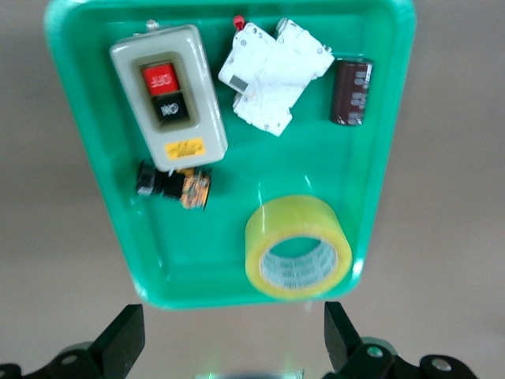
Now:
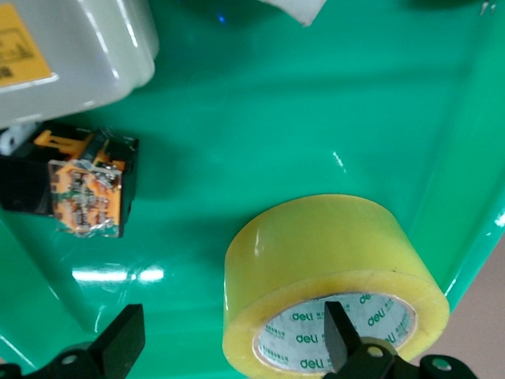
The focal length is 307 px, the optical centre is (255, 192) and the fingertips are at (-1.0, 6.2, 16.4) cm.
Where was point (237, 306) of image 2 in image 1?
[253, 242]
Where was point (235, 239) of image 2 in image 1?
[251, 216]
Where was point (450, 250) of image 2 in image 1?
[356, 223]
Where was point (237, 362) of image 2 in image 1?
[251, 275]
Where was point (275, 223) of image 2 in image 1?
[271, 207]
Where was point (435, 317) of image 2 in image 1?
[344, 252]
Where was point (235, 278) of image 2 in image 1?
[252, 232]
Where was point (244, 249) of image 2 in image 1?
[256, 219]
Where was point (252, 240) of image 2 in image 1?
[260, 214]
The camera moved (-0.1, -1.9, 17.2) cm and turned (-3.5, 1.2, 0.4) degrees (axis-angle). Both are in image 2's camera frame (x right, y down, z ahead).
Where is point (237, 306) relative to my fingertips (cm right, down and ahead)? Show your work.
In image 1: (253, 242)
Lens distortion: small
Corrected for the turn = (253, 242) rotated by (3.5, -1.2, -0.4) degrees = (247, 223)
Parallax in y = 223 - 306 = -83 px
Pixels from centre = 223 - 192 = 31 px
Depth = (focal length · move down - pixels from centre · move ahead) / parallax = (307 · (-1.9) - 31 · 17.2) / (-83) = (-583.3 - 533.2) / (-83) = -1116.5 / (-83) = 13.5 cm
Right of the camera = (x - centre x) · depth / focal length = (237 - 255) · 13.5 / 307 = -0.8 cm
Down from the camera = (y - centre y) · depth / focal length = (306 - 192) · 13.5 / 307 = 5.0 cm
From the fingertips = (right, down, depth) - fingertips = (-0.8, 5.0, 13.5) - (-1.0, 6.2, 16.4) = (0.2, -1.2, -2.9) cm
Between the fingers? maybe
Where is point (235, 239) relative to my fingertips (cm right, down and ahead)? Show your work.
In image 1: (251, 216)
Lens distortion: small
Corrected for the turn = (251, 216) rotated by (3.5, -1.2, -0.4) degrees = (245, 197)
Parallax in y = 197 - 239 = -42 px
Pixels from centre = 197 - 192 = 5 px
Depth = (focal length · move down - pixels from centre · move ahead) / parallax = (307 · (-1.9) - 5 · 17.2) / (-42) = (-583.3 - 86) / (-42) = -669.3 / (-42) = 15.9 cm
Right of the camera = (x - centre x) · depth / focal length = (235 - 255) · 15.9 / 307 = -1.0 cm
Down from the camera = (y - centre y) · depth / focal length = (239 - 192) · 15.9 / 307 = 2.4 cm
From the fingertips = (right, down, depth) - fingertips = (-1.0, 2.4, 15.9) - (-1.0, 6.2, 16.4) = (0.0, -3.8, -0.5) cm
Between the fingers? no
